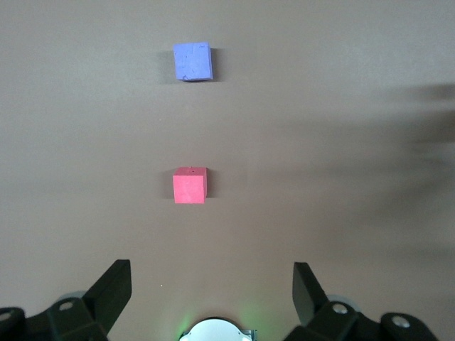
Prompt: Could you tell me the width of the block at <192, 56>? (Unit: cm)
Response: About 6.2 cm.

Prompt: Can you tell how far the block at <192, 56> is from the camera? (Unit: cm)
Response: Approximately 47.7 cm.

